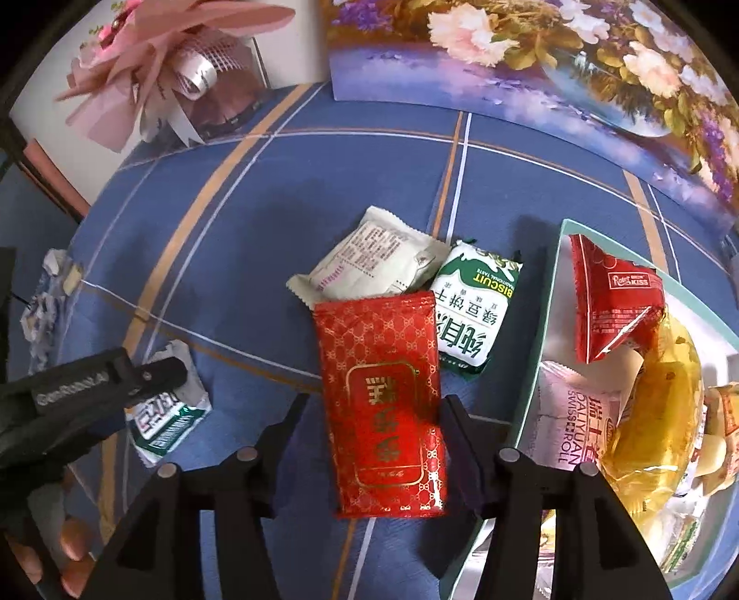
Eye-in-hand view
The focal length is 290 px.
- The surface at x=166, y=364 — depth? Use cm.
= 13.4
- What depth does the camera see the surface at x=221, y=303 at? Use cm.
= 18.2
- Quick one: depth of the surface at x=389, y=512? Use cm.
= 11.2
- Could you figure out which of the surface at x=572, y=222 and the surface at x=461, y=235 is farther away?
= surface at x=461, y=235
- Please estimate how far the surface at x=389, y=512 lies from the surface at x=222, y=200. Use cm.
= 27.6
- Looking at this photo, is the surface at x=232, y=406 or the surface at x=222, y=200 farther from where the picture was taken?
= surface at x=222, y=200
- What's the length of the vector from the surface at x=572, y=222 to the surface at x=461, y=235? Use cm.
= 7.7
